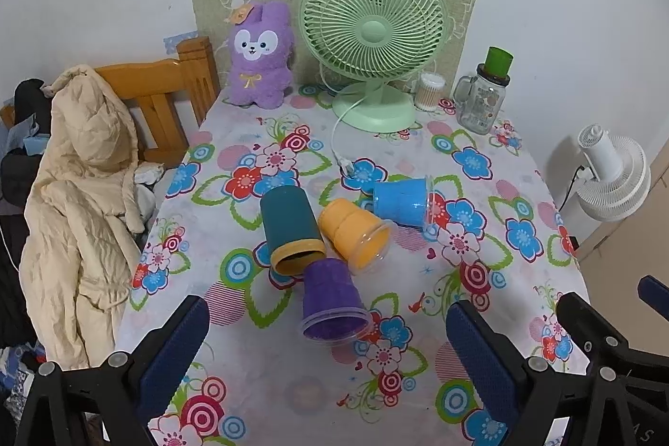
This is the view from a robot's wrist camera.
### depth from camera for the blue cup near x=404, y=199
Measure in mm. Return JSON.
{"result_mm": 368}

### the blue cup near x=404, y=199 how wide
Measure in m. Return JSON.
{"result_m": 0.072}

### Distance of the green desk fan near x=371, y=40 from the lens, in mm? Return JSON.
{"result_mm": 358}

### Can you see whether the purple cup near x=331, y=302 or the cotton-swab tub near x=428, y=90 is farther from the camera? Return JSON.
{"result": "cotton-swab tub"}

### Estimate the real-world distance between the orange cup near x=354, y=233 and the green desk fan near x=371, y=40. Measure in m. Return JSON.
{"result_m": 0.270}

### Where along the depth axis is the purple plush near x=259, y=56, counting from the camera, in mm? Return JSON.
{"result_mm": 499}

